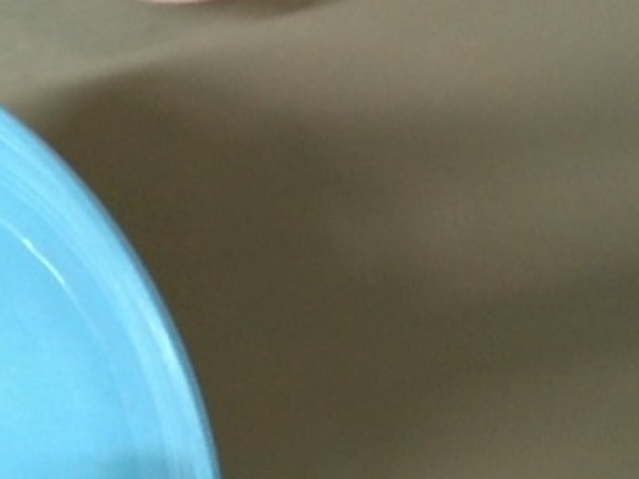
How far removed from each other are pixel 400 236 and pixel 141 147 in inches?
4.11

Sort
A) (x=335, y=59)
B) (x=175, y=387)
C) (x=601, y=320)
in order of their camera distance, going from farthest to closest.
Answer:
(x=601, y=320)
(x=335, y=59)
(x=175, y=387)

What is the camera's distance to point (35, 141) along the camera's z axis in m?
0.155

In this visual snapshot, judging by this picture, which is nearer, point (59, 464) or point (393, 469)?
point (59, 464)

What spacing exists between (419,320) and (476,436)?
5.5 cm

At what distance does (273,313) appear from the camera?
0.329 m

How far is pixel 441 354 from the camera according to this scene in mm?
332

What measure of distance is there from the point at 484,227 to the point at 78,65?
16.4 cm

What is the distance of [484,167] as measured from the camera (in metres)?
0.315

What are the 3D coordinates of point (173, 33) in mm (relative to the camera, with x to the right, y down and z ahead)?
(-54, -76, 306)

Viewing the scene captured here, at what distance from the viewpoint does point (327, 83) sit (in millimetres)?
310

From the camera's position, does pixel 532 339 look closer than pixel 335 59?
No

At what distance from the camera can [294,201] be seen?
1.048 ft

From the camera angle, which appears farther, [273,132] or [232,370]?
[232,370]

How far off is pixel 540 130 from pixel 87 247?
20.1cm

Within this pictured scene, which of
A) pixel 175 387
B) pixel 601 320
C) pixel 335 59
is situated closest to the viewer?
pixel 175 387

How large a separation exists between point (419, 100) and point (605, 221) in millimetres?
84

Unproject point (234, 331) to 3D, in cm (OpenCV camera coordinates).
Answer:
(-3.4, 3.6, 33.1)

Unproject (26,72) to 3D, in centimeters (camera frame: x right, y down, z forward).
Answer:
(-11.0, -6.3, 30.9)

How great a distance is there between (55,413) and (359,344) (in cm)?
17.3

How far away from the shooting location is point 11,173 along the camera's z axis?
16.2 centimetres

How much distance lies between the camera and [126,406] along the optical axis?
169mm

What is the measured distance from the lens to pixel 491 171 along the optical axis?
316 mm
